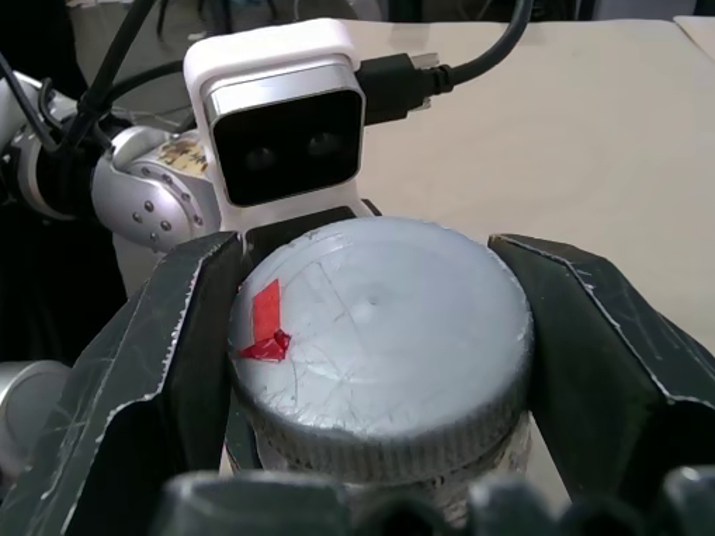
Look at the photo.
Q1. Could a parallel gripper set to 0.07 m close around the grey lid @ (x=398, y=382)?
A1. Yes.

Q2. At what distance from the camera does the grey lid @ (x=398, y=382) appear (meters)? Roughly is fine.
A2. 0.08 m.

